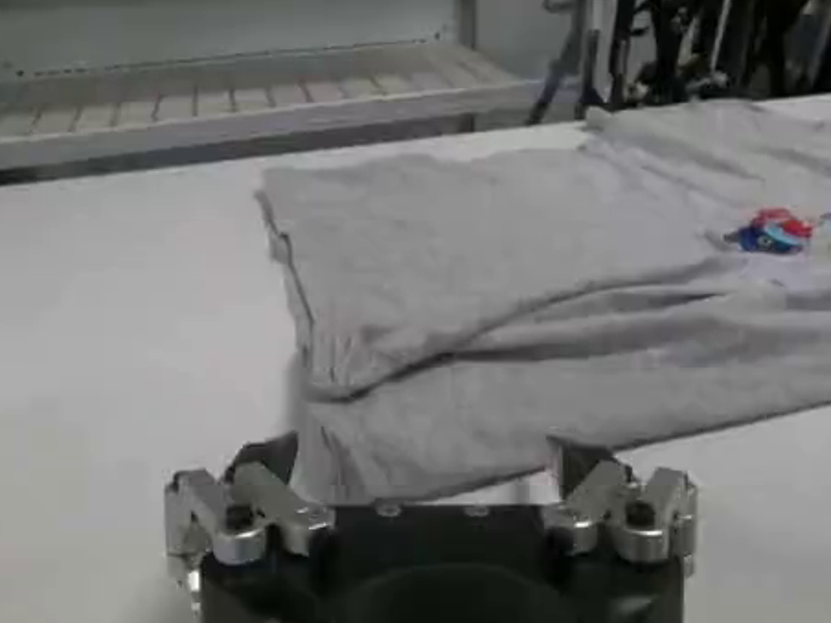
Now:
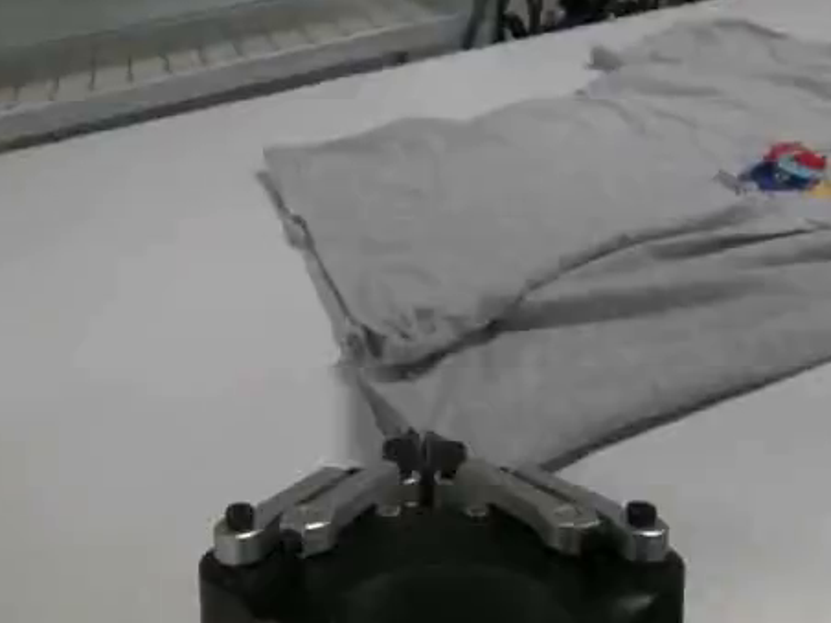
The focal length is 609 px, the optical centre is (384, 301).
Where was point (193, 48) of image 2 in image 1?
[262, 88]
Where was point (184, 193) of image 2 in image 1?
[237, 251]
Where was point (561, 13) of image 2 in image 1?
[643, 90]
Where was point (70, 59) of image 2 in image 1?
[137, 86]
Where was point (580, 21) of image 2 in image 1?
[667, 100]
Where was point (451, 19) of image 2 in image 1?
[524, 85]
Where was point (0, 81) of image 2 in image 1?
[65, 101]
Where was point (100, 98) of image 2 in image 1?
[160, 128]
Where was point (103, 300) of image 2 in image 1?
[126, 379]
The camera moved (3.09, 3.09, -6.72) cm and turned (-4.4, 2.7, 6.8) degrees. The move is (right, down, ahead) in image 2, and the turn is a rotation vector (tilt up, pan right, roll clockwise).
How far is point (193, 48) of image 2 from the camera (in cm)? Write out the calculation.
In image 1: (262, 88)
Lens distortion: small
Without the rotation = (262, 88) rotated by (4.4, -2.7, -6.8) degrees = (199, 50)
Shift in x = 199 - 193 = 6 px, too small to triangulate
Depth by eye ~ 103.8 cm
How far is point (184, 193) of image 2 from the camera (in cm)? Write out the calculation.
In image 1: (237, 251)
Lens distortion: small
Without the rotation = (237, 251) rotated by (4.4, -2.7, -6.8) degrees = (197, 223)
Shift in y = 223 - 193 = 30 px
Pixels from centre = 223 - 301 = -78 px
Depth = (focal length * move down - pixels from centre * move ahead) / shift = (609 * 3.09 - (-78) * (-6.72)) / 30 = (1881.81 - 524.16) / 30 = 1357.65 / 30 = 45.3 cm
